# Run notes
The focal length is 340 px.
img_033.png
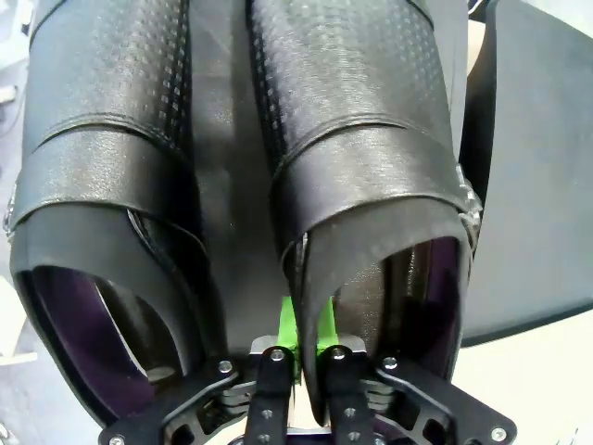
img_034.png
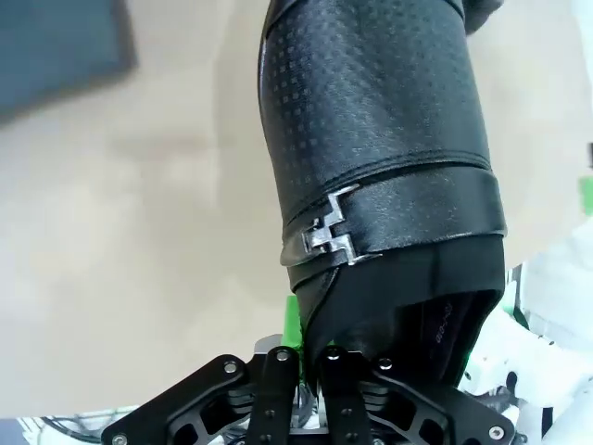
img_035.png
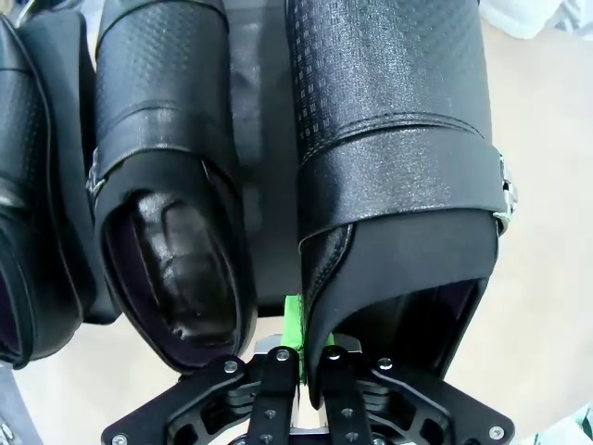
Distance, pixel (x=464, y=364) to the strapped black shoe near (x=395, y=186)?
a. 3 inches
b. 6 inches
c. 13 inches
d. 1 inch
c. 13 inches
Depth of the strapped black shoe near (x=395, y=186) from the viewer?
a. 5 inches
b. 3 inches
b. 3 inches
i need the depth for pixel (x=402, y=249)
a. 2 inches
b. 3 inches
b. 3 inches
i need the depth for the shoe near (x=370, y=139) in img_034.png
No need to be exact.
4 inches
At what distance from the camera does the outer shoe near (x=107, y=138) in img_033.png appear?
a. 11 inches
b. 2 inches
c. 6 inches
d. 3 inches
d. 3 inches
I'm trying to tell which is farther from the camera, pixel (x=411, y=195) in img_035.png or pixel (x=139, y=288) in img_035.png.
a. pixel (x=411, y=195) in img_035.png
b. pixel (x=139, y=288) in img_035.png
b. pixel (x=139, y=288) in img_035.png
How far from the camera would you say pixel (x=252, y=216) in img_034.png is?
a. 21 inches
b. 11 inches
b. 11 inches
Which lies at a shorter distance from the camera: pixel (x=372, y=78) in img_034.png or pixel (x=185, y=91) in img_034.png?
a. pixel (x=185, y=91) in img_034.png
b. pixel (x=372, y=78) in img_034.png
b. pixel (x=372, y=78) in img_034.png
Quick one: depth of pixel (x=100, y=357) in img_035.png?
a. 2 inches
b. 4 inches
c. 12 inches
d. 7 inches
c. 12 inches
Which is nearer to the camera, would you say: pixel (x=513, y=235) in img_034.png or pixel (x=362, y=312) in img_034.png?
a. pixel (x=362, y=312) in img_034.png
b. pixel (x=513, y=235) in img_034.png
a. pixel (x=362, y=312) in img_034.png
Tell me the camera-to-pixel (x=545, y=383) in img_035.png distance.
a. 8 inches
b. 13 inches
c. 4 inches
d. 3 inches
b. 13 inches
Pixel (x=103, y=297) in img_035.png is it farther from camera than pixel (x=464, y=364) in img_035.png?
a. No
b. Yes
a. No
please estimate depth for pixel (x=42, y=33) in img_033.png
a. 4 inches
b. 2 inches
a. 4 inches
